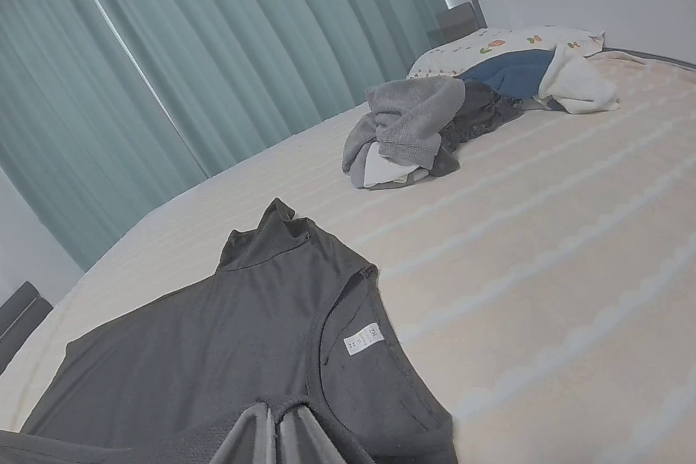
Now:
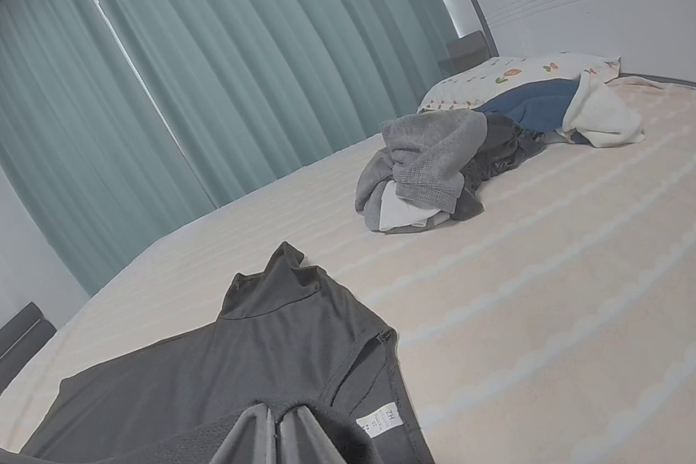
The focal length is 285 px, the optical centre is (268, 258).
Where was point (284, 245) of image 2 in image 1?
[276, 201]
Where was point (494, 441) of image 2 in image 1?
[463, 350]
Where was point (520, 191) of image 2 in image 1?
[495, 150]
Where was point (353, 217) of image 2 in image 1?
[340, 177]
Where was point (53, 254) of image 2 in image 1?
[46, 232]
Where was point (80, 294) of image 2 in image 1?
[75, 270]
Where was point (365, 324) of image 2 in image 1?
[350, 262]
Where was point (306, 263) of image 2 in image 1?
[297, 216]
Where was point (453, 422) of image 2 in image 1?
[427, 336]
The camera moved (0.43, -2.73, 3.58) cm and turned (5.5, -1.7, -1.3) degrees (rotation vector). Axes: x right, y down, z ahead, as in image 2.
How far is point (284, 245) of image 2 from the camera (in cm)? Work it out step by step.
Same point in image 1: (276, 201)
Lens distortion: small
Corrected for the turn = (276, 201) rotated by (-5.5, 1.7, 1.3) degrees = (285, 229)
Disparity in y = 229 - 245 = -16 px
Pixels from centre = 229 - 258 = -29 px
Depth = (focal length * move down - pixels from centre * move ahead) / disparity = (285 * (-2.73) - (-29) * 3.58) / (-16) = (-778.05 - (-103.82)) / (-16) = -674.23 / (-16) = 42.1 cm
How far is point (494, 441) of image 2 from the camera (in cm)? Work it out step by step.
Same point in image 1: (463, 350)
Lens distortion: too large to triangulate
Depth ≈ 12.9 cm
